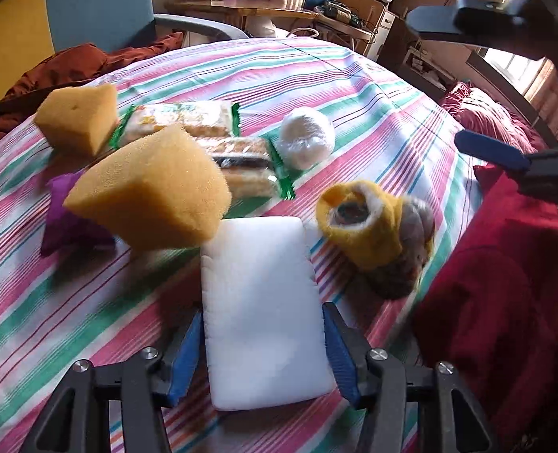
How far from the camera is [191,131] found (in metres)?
0.173

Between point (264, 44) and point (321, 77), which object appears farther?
point (264, 44)

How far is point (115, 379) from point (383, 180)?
0.768 feet

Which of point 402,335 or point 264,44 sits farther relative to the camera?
point 264,44

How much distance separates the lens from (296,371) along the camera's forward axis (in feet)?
0.300

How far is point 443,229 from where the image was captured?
18.6cm

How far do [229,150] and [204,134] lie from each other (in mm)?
34

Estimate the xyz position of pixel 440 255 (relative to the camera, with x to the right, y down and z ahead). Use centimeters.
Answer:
(13.5, 2.2, 17.1)

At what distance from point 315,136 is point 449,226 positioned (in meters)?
0.156

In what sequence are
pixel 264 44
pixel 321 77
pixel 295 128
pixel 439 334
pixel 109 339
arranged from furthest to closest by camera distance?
pixel 264 44 → pixel 321 77 → pixel 295 128 → pixel 439 334 → pixel 109 339

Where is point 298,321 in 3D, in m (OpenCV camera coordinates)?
(0.009, 0.043, 0.104)

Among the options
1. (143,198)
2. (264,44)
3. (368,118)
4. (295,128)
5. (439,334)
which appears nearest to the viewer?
(143,198)

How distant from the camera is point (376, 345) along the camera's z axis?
124 millimetres

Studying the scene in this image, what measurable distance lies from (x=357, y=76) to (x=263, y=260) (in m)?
0.399

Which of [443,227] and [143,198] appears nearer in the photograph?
[143,198]

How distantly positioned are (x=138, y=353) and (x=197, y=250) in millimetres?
76

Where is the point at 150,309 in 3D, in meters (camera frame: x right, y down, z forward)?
(-0.068, 0.044, 0.111)

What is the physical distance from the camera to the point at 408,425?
9.7 centimetres

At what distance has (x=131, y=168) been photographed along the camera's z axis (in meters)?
0.073

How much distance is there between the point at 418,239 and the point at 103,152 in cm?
23.9

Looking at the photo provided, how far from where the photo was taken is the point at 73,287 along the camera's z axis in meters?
0.104

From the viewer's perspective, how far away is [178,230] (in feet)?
0.295

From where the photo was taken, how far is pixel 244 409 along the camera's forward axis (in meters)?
0.082
